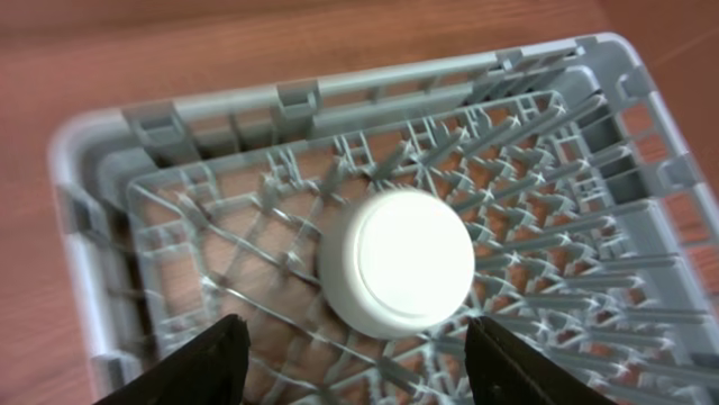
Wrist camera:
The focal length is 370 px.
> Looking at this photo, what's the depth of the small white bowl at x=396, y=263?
Around 9.5 inches
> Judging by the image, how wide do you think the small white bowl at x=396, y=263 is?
Around 4.5 inches
